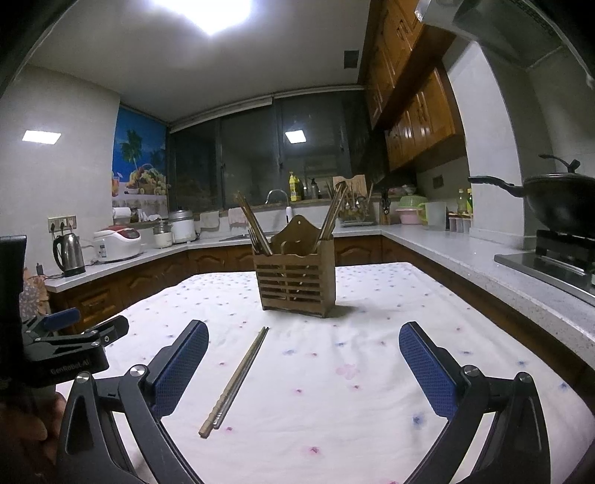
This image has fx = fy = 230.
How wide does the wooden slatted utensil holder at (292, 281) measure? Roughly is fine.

15 centimetres

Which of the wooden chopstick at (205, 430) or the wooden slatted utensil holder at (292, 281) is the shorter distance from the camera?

It's the wooden chopstick.

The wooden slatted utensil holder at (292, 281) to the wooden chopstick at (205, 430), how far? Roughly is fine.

Best guess: 30 centimetres.

